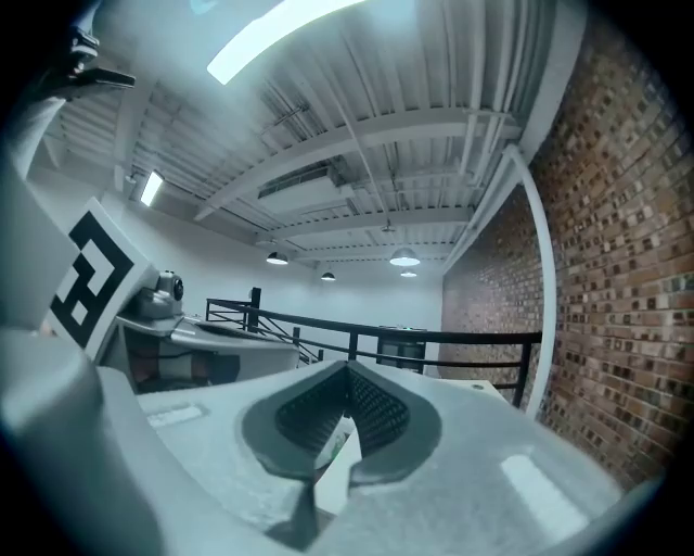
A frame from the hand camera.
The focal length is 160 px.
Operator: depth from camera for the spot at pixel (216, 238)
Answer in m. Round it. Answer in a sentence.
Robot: From where the picture was taken, the spot at pixel (216, 238) is about 3.7 meters away.
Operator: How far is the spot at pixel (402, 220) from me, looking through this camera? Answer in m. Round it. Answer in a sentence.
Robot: As far as I can tell, the spot at pixel (402, 220) is 3.1 meters from the camera.
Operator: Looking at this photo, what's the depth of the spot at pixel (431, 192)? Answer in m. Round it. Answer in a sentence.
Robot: Relative to the camera, the spot at pixel (431, 192) sits at a depth of 2.5 meters.
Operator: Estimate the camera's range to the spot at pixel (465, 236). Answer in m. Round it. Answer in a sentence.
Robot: The spot at pixel (465, 236) appears at a camera distance of 2.8 meters.
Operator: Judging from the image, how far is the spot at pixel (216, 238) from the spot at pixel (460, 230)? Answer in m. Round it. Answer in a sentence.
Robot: The spot at pixel (216, 238) and the spot at pixel (460, 230) sit about 6.5 meters from each other.
